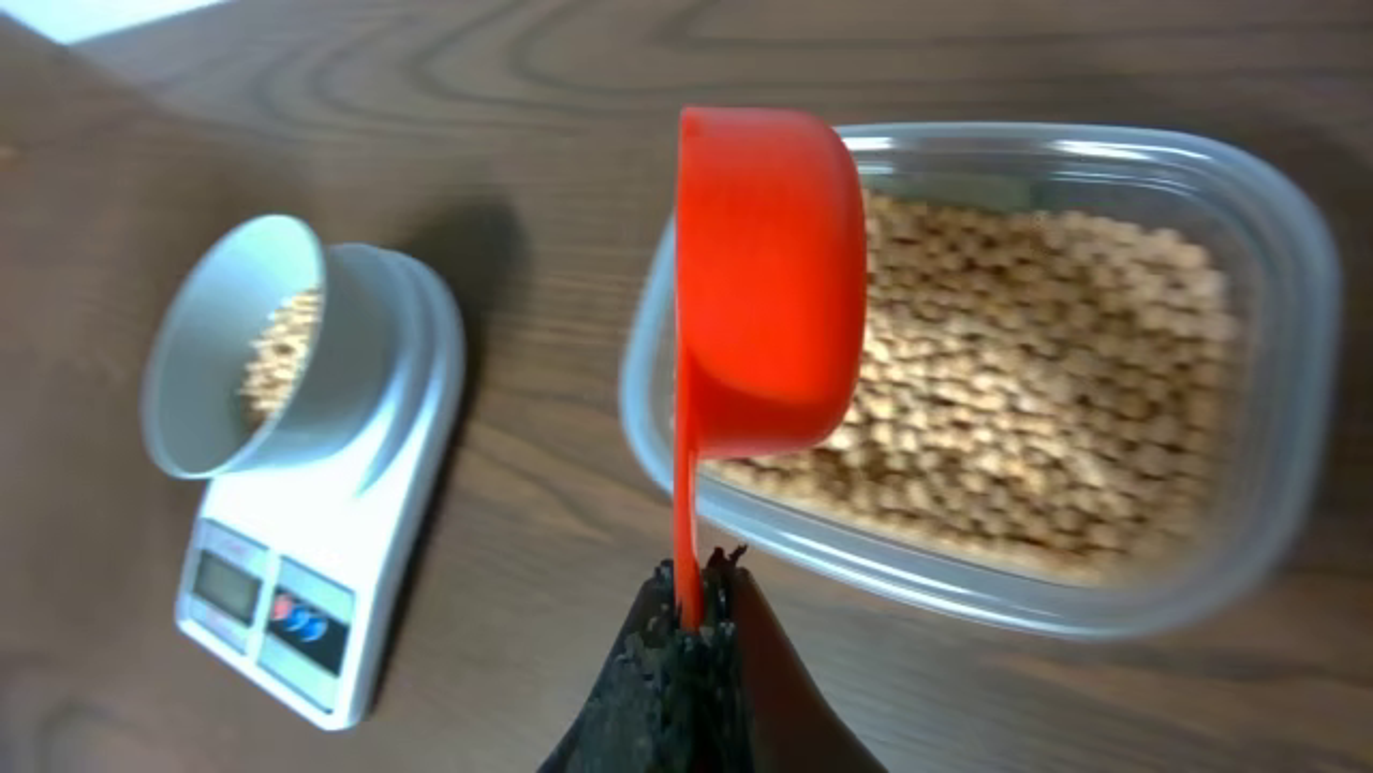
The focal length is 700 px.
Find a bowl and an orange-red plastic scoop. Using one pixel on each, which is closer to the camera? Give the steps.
Bowl: pixel (264, 265), depth ≈ 33.6 cm
Orange-red plastic scoop: pixel (769, 196), depth ≈ 10.2 cm
Depths: 10.2 < 33.6
Closer: orange-red plastic scoop
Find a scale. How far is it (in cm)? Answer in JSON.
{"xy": [303, 537], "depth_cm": 33.7}
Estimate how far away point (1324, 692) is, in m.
0.17
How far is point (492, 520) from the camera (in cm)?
31.4
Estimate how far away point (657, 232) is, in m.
0.32
